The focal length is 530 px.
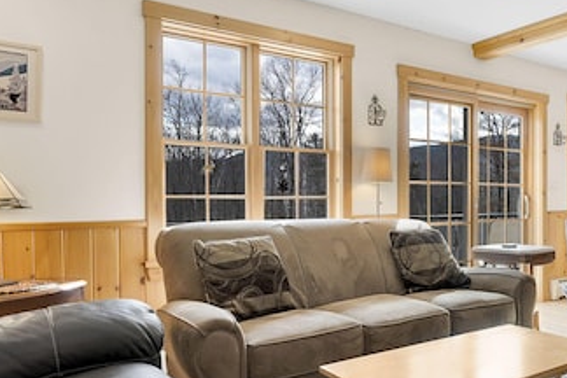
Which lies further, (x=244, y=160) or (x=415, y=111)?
(x=415, y=111)

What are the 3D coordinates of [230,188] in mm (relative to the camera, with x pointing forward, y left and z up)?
(3742, 333, 2)

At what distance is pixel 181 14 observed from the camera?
3.45 meters

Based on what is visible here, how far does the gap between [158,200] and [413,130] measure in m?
2.26

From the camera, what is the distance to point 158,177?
3403 millimetres

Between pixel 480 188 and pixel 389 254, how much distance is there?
2.03m

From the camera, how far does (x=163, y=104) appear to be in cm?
352

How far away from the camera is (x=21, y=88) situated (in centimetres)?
309

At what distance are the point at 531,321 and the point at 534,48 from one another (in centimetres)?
270

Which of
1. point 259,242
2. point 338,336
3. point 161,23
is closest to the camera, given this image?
point 338,336

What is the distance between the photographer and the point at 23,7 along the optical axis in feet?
10.2

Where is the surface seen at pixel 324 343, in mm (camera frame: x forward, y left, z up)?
(2326, -192, -687)

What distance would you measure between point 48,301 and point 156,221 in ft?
3.15

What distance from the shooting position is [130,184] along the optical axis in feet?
11.0

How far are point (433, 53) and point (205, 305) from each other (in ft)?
10.1

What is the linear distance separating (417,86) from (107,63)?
2435 mm

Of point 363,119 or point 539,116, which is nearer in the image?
point 363,119

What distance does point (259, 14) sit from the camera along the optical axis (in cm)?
371

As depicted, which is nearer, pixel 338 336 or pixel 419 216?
pixel 338 336

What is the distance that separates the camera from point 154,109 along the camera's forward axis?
341 centimetres

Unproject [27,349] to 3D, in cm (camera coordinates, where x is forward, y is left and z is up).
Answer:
(176, 75, -49)

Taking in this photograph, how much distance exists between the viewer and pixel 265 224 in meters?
3.16

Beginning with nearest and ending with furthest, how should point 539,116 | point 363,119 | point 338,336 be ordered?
1. point 338,336
2. point 363,119
3. point 539,116
